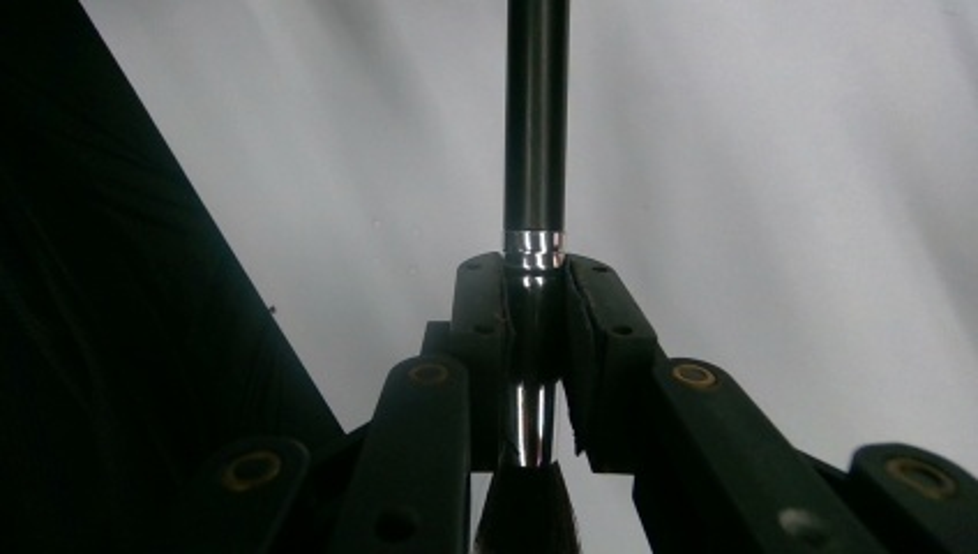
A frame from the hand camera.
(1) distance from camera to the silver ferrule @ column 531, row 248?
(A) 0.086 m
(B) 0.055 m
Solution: (A)
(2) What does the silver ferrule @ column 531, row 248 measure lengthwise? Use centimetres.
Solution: 1.0 cm
